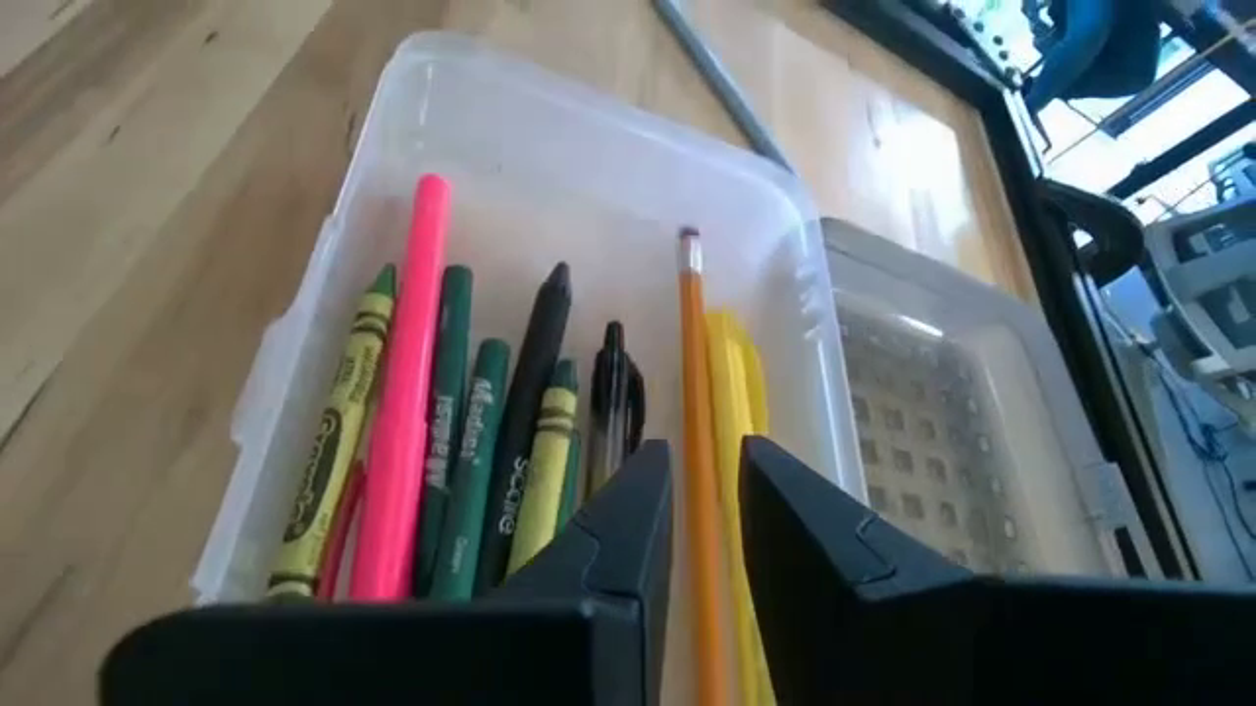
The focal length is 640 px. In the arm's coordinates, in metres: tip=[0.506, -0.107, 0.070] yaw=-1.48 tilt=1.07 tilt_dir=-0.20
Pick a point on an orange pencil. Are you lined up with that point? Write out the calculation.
Orange pencil: pixel (691, 353)
Going straight down, the gripper lands at: (564, 566)
Offset right in the picture ≈ 0.031 m
Offset up in the picture ≈ 0.067 m
Picture right, in the arm's axes = (cos(yaw), sin(yaw)) = (cos(-1.48), sin(-1.48)) = (0.091, -0.996)
Picture up, in the arm's axes = (-sin(yaw), cos(yaw)) = (0.996, 0.091)
Move = offset right × picture right + offset up × picture up = 0.031 × (0.091, -0.996) + 0.067 × (0.996, 0.091) = (0.070, -0.025) m
Goal = tip + move = (0.506, -0.107) + (0.070, -0.025) = (0.576, -0.132) m
Distance to move = √(0.070² + (-0.025)²) = 0.074 m
Lined up (within 0.02 m)? 0.074 ≥ 0.02, so no
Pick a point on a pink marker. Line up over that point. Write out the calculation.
Pink marker: pixel (403, 393)
Going straight down, the gripper lands at: (564, 566)
Offset right in the picture ≈ -0.047 m
Offset up in the picture ≈ 0.028 m
Picture right, in the arm's axes = (cos(yaw), sin(yaw)) = (cos(-1.48), sin(-1.48)) = (0.091, -0.996)
Picture up, in the arm's axes = (-sin(yaw), cos(yaw)) = (0.996, 0.091)
Move = offset right × picture right + offset up × picture up = -0.047 × (0.091, -0.996) + 0.028 × (0.996, 0.091) = (0.024, 0.049) m
Goal = tip + move = (0.506, -0.107) + (0.024, 0.049) = (0.530, -0.058) m
Distance to move = √(0.024² + 0.049²) = 0.055 m
Lined up to begin with (within 0.02 m)? 0.055 ≥ 0.02, so no
